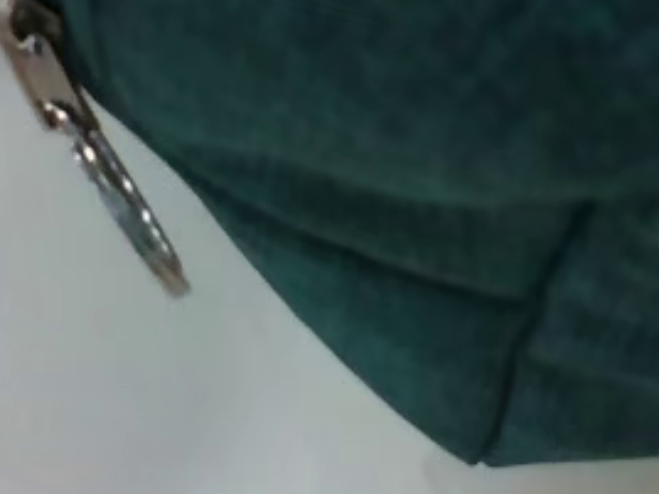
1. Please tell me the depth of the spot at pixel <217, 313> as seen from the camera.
~24.1 centimeters
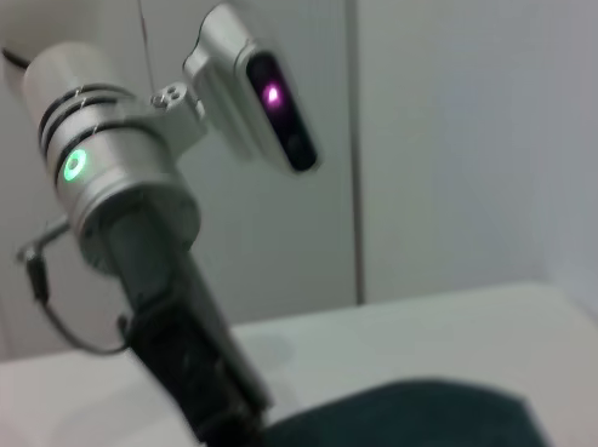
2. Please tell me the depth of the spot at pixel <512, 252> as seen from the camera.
~79.9 centimeters
